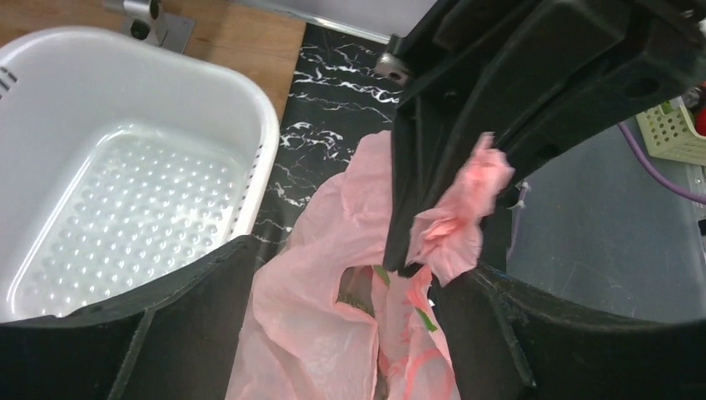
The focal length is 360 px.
In camera coordinates, pixel column 399, row 233 has a depth of 6.3 inches.
In camera coordinates, pixel column 243, row 145 has a depth of 19.0 inches.
In camera coordinates, pixel column 48, row 141 has a depth of 16.4 inches.
